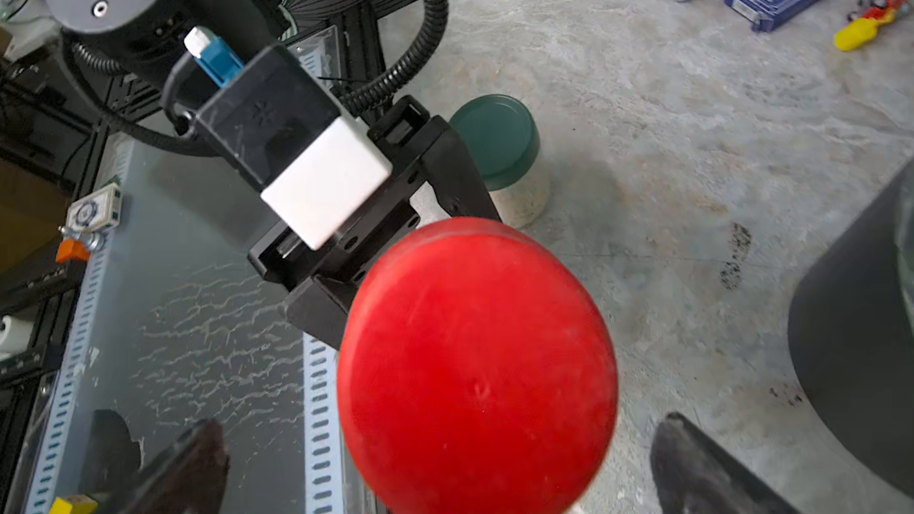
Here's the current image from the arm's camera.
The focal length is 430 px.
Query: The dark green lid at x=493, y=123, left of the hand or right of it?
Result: I'm going with right.
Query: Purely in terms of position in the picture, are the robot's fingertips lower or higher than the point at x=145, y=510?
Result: In the picture, the robot's fingertips appear higher than the point at x=145, y=510.
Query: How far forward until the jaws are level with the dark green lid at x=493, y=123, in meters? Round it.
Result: The dark green lid at x=493, y=123: 0.29 m.
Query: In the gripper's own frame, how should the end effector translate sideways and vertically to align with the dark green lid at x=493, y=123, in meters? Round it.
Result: It's 0.05 m to the right and 0.03 m down.
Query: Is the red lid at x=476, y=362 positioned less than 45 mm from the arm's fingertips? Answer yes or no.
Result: Yes.
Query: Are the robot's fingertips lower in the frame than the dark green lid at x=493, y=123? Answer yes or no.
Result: Yes.
